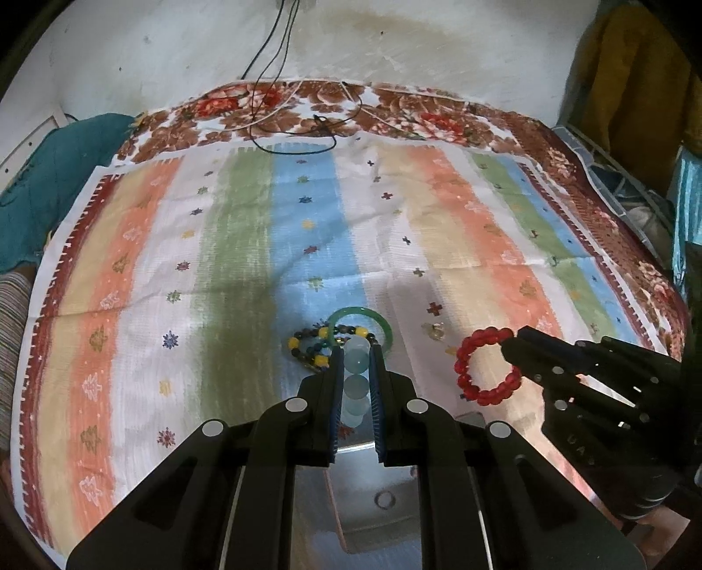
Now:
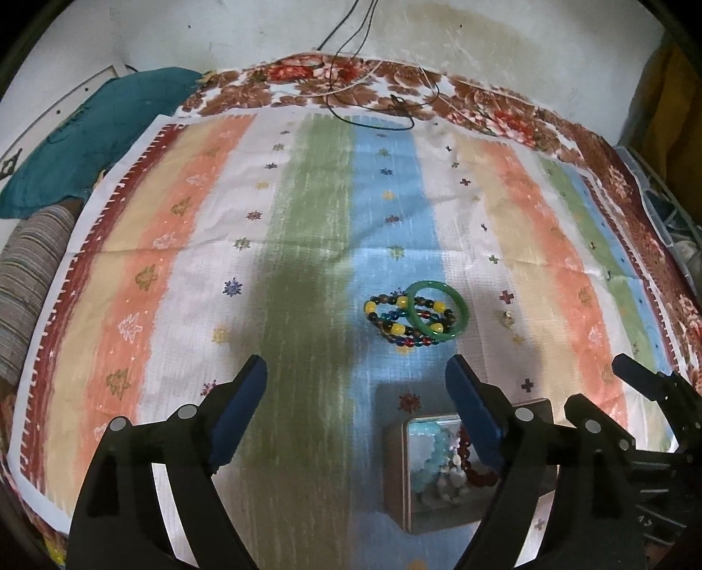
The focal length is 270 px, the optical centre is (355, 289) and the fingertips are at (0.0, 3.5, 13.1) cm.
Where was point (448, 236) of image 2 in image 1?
[368, 257]
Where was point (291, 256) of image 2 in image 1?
[217, 303]
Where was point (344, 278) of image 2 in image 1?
[267, 317]
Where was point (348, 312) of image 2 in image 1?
[274, 351]
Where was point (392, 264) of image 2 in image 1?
[312, 296]
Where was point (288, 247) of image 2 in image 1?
[214, 294]
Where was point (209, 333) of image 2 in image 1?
[156, 385]
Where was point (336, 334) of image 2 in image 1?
[264, 374]
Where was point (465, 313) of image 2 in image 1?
[389, 334]
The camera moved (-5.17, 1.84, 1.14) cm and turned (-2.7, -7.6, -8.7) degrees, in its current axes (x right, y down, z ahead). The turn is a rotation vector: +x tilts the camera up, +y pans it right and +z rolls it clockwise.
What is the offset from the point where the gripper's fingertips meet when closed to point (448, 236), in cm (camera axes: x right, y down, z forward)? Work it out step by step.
Match in image 1: (368, 257)
Lens distortion: too large to triangulate
Estimated depth ≈ 34.4 cm
Right of the camera ≈ 12.5 cm
Down from the camera ≈ -7.2 cm
Offset = (right, down, depth) - fingertips = (12.5, -7.2, 34.4) - (0.0, 3.5, 13.1) = (12.5, -10.7, 21.3) cm
Between the fingers? no
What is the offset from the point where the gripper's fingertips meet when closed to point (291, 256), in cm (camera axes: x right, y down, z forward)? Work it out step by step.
Match in image 1: (217, 303)
Lens distortion: too large to triangulate
Estimated depth ≈ 30.6 cm
Right of the camera ≈ -7.5 cm
Down from the camera ≈ -3.8 cm
Offset = (right, down, depth) - fingertips = (-7.5, -3.8, 30.6) - (0.0, 3.5, 13.1) = (-7.5, -7.3, 17.5) cm
Between the fingers? no
